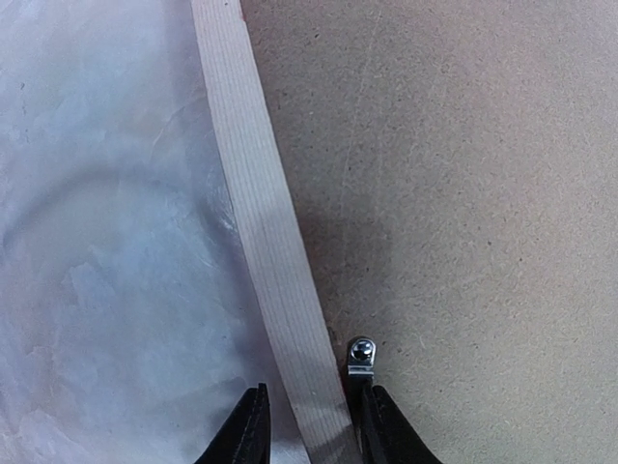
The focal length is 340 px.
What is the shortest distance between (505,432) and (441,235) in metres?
0.08

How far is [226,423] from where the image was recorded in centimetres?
7.1

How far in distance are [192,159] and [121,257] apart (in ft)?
0.13

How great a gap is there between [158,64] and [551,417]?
0.21m

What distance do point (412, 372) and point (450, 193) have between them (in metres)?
0.06

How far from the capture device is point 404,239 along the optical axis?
103mm

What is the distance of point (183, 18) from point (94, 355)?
0.13m

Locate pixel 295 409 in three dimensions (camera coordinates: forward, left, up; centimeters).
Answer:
(9.8, 0.4, -5.6)

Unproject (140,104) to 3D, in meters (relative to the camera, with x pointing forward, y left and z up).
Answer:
(0.103, 0.059, 0.044)

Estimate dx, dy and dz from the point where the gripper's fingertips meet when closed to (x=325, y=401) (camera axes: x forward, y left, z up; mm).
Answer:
(2, -4, -1)

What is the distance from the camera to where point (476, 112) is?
0.334ft

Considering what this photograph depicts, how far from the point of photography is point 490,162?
0.10 m

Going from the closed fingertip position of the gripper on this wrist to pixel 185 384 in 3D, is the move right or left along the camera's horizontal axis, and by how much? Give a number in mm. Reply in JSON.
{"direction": "left", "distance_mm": 43}

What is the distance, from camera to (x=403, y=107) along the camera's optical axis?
10.4 cm

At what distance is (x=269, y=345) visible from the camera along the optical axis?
105mm

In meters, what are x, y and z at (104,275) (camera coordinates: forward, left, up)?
(0.102, 0.070, -0.014)

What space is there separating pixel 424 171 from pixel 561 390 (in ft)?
0.35

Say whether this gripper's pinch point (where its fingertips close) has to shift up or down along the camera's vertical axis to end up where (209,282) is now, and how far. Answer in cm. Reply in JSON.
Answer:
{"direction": "up", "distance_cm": 3.5}

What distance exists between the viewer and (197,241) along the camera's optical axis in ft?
0.34

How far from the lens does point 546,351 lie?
0.10m

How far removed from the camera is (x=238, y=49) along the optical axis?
0.337 ft

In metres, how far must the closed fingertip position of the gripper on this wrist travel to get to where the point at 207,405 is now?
0.04
